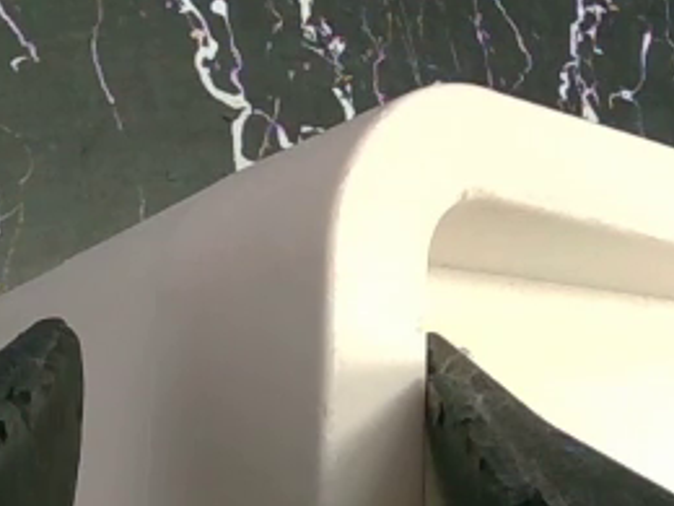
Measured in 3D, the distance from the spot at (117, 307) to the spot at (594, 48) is 413 millimetres.
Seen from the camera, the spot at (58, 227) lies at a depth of 391 millimetres.
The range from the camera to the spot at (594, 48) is 537 millimetres.
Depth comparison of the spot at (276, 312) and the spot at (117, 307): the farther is the spot at (117, 307).
